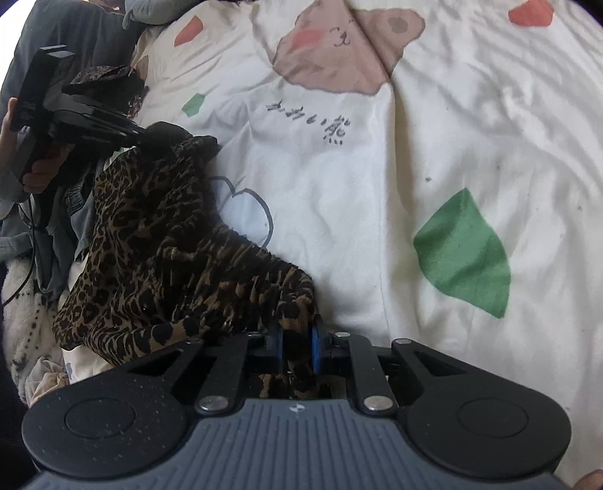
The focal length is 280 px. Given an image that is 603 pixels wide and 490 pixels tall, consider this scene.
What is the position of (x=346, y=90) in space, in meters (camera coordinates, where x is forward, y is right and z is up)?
(0.200, 0.035, 0.138)

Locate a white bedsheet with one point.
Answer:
[433, 158]

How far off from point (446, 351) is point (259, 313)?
10.5 cm

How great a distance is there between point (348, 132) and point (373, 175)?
1.76 inches

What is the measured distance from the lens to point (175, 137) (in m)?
0.245

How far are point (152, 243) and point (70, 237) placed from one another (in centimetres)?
43.7

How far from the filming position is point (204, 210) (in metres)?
0.213

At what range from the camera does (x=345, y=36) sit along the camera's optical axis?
216 millimetres

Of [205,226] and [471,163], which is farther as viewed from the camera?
[205,226]

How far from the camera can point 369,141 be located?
179 millimetres

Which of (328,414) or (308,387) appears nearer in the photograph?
(328,414)

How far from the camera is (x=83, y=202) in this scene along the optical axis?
17.17 inches

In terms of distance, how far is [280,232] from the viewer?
198 mm

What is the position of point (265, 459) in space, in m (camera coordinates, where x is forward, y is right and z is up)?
(0.041, -0.007, -0.036)

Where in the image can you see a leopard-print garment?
(158, 248)

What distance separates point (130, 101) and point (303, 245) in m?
0.533

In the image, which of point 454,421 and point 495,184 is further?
point 495,184

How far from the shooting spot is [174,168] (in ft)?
0.781

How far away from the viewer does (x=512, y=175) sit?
12.7cm
